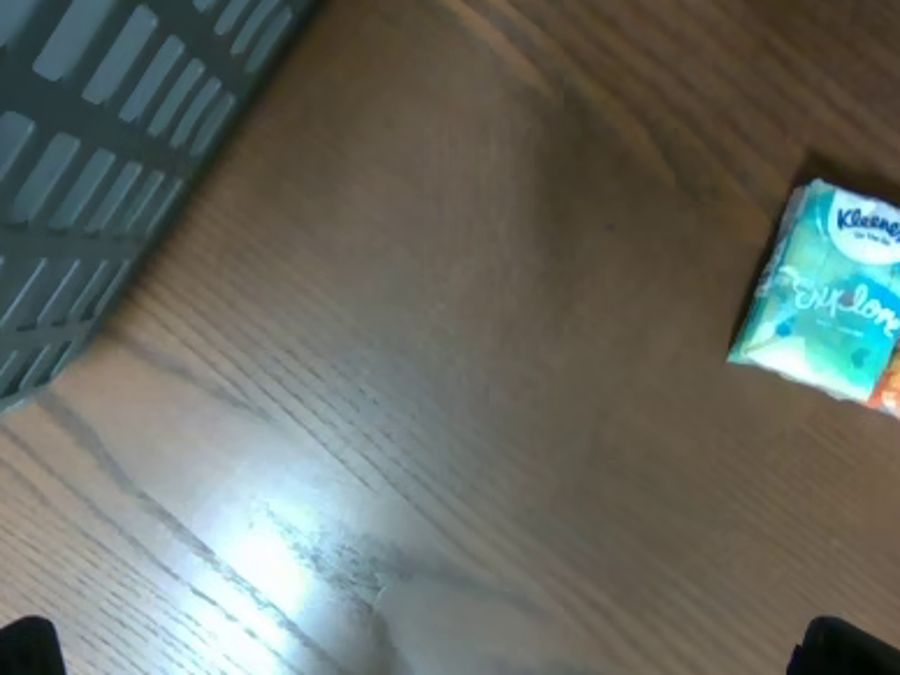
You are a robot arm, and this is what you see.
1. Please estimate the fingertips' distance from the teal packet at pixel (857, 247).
26.5 centimeters
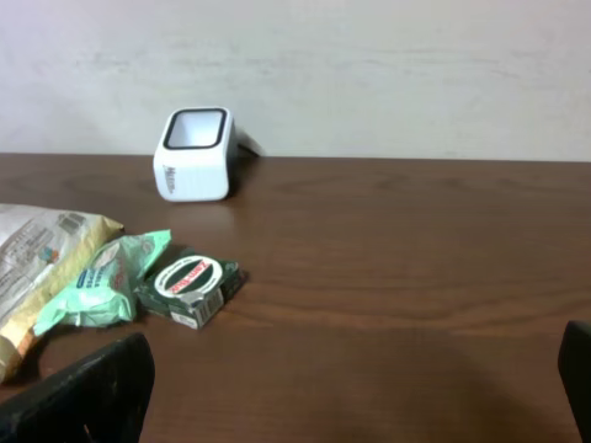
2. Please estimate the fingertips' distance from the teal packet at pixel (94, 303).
28.7 centimeters
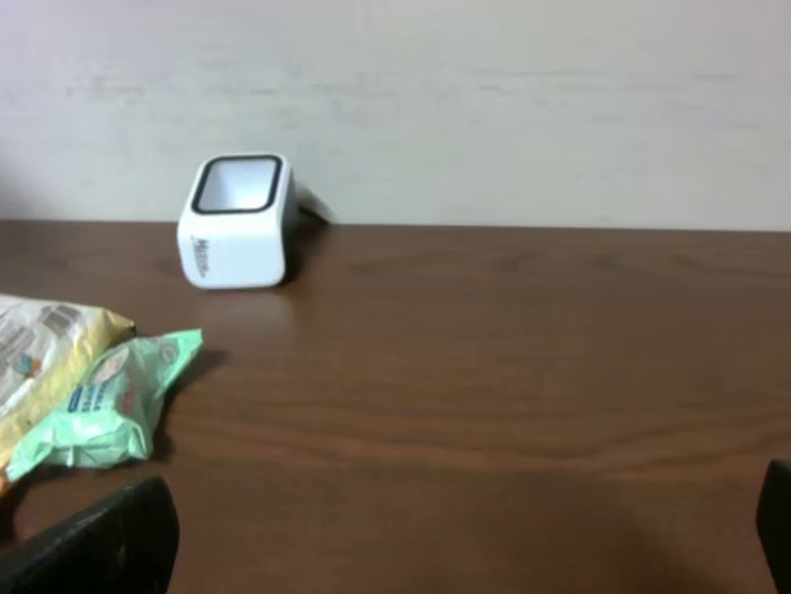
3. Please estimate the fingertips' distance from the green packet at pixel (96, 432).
28.6 centimeters
